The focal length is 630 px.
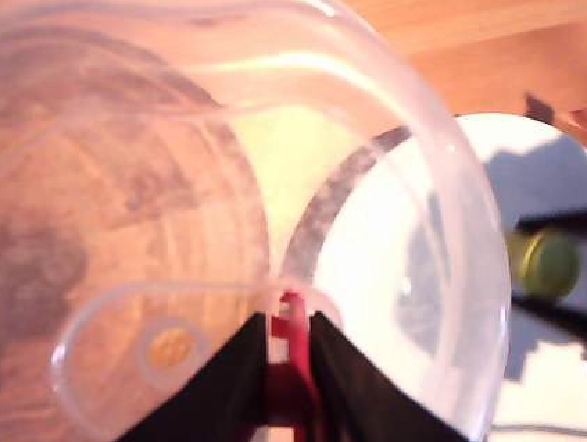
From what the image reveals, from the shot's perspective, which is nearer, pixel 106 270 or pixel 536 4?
pixel 106 270

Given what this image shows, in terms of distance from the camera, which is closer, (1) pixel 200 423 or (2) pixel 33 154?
(1) pixel 200 423

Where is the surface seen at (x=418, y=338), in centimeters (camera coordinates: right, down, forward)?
(5.9, 5.6, 30.4)

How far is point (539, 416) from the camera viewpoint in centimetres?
33.3

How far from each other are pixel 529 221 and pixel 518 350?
0.09m

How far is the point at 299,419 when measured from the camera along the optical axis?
0.11m

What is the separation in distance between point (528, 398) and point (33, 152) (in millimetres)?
266

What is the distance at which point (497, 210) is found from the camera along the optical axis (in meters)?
0.32

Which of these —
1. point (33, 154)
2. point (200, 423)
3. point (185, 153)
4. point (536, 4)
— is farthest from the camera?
point (536, 4)

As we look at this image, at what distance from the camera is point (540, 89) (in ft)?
1.12

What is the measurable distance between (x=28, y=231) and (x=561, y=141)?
0.26 meters

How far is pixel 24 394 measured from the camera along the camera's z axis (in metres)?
0.25

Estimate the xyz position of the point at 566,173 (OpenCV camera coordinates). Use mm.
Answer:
(141, -25, 330)

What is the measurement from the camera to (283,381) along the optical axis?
11.5cm

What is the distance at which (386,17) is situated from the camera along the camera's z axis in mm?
305

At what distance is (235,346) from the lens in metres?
0.11

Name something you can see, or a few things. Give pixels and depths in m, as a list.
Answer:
- dome (133, 202): 0.261 m
- capsule (543, 260): 0.260 m
